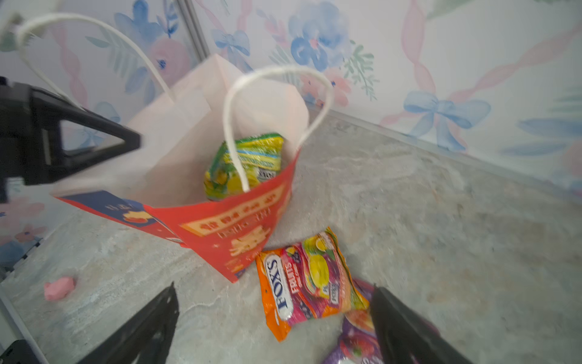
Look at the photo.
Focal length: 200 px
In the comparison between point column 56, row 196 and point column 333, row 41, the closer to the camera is point column 56, row 196.
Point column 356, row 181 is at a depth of 0.45 m.
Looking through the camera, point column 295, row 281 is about 0.33 m away.
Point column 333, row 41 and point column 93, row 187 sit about 0.50 m from each other.
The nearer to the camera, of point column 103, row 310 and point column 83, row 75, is point column 103, row 310.
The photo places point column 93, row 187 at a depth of 0.21 m.
